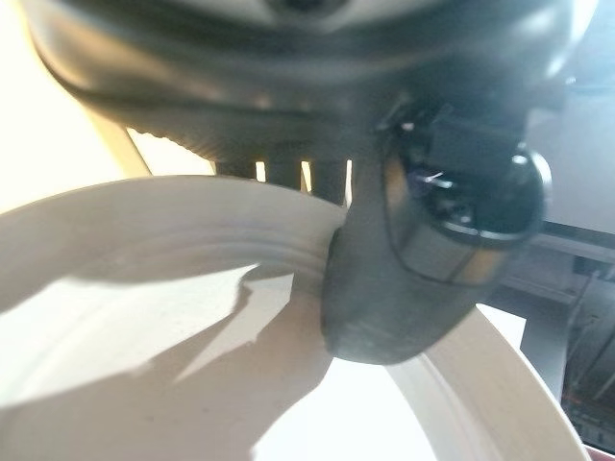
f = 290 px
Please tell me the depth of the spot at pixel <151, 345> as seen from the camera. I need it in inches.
4.0 in
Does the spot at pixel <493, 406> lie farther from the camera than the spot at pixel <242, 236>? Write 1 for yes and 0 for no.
0
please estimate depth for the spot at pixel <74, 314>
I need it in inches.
3.9 in
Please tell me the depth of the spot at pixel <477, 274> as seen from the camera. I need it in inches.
2.4 in
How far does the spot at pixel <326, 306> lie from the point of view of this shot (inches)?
3.7 in
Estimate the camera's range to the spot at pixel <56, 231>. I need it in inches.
3.5 in
